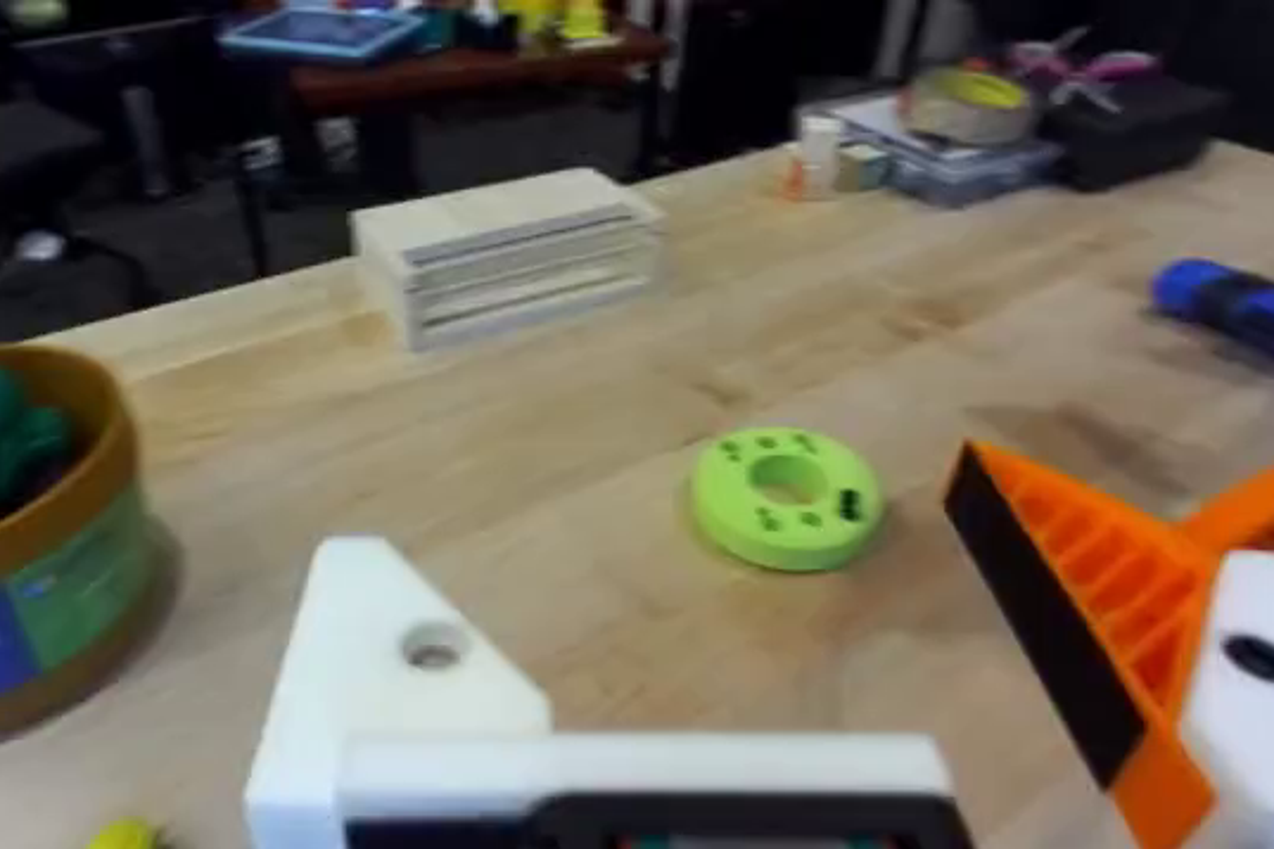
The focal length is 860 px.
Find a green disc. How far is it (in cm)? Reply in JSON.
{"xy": [784, 484], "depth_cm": 43.4}
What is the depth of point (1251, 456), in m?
0.456
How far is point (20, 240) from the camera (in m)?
2.636
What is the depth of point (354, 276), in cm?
62.8
